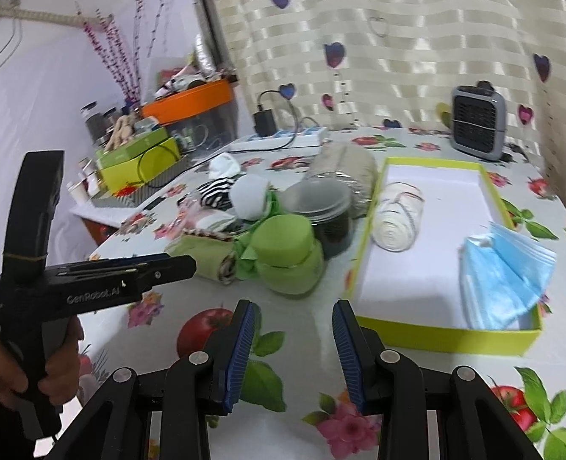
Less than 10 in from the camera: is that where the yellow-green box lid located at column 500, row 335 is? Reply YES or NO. YES.
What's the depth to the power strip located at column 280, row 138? 593 mm.
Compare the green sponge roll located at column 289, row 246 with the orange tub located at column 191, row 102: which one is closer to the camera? The green sponge roll.
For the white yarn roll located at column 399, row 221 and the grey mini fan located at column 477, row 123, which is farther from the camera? The grey mini fan.
